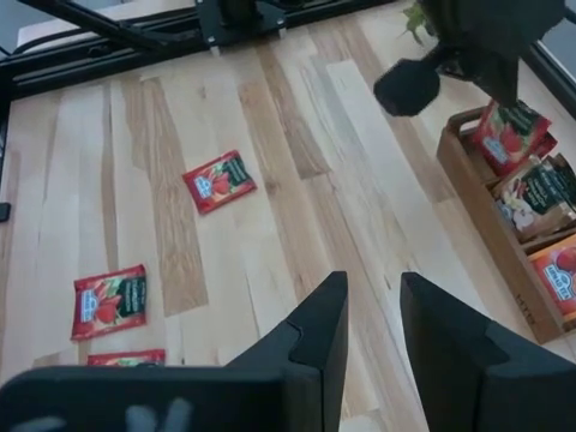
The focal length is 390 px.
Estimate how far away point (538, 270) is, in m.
0.357
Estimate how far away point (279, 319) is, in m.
0.389
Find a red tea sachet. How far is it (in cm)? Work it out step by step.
Position in the image: (111, 294)
Edge pixels: (74, 311), (145, 294)
Size in pixels = √((145 - 74)² + (311 - 294)²) = 73 px
True size ≈ 7.4 cm
Distance from the camera = focal length · true size / size in pixels = 390 · 7.4 / 73 = 39.5 cm
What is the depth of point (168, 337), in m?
0.384
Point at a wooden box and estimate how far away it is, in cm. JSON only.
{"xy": [471, 174], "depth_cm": 40.9}
